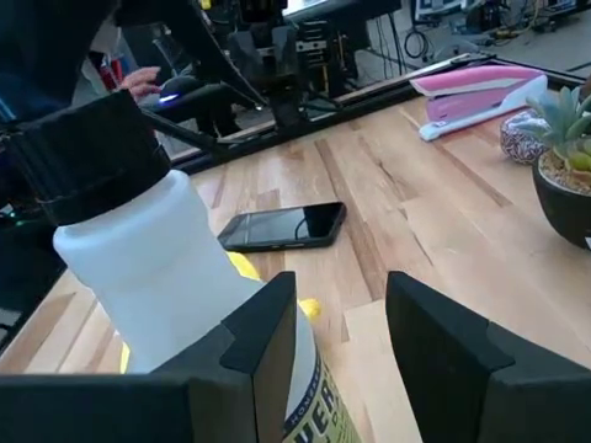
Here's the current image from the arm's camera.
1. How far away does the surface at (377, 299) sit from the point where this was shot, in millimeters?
The camera is 309 millimeters from the surface at (377, 299).
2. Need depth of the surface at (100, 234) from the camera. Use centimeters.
Close to 9.5 centimeters.
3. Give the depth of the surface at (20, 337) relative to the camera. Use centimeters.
Approximately 44.1 centimeters.
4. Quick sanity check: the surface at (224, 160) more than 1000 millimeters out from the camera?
No.
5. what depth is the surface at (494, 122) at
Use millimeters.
It's 509 millimeters away.
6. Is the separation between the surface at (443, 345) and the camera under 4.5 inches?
Yes.
